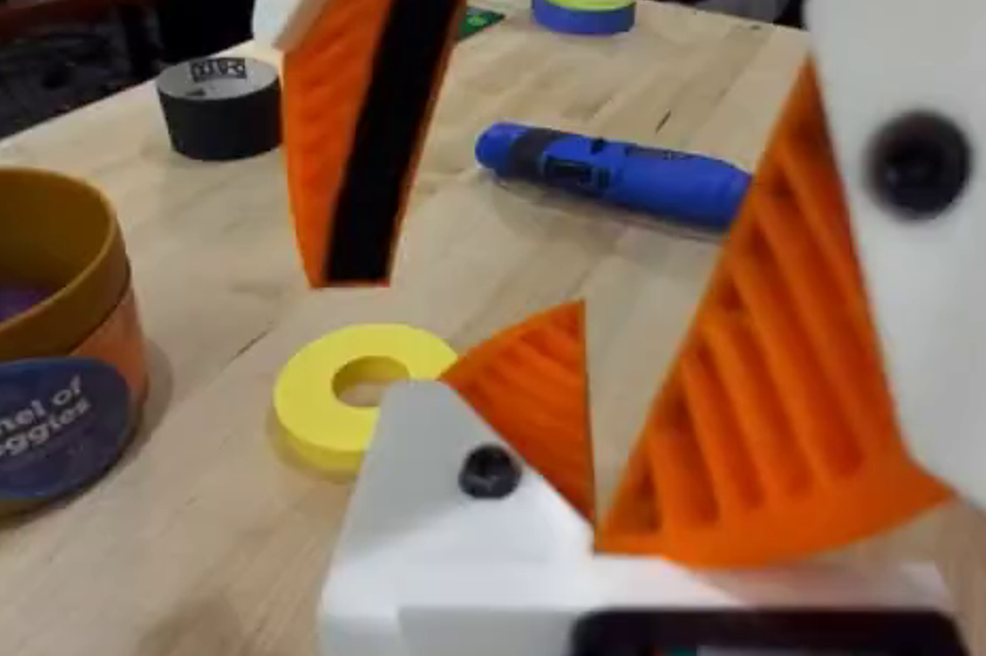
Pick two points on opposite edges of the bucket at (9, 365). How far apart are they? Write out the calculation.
Actual span ≈ 15.1 cm
Edges: (29, 169), (29, 507)
Span in the image = 507 − 169 = 338 px
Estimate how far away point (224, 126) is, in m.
0.560
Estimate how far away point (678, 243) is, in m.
0.527
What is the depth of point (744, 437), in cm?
11.7
